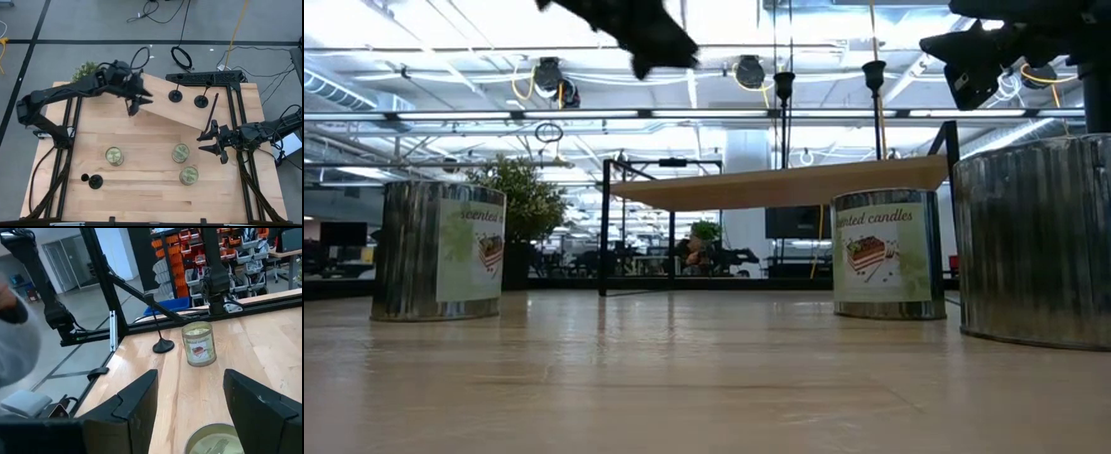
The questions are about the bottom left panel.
Q1. How far to the left or right of where the gripper is pointing is the jar at pixel column 199, row 344? Measure in centimeters. Round it. Tell me briefly.
A1. Just about 6 centimeters to the right.

Q2. Ignoring left-right and up-down, how far ahead of the fingers along the approach axis is the jar at pixel column 199, row 344? Measure in centimeters. Round it. Tell me briefly.
A2. Roughly 35 centimeters.

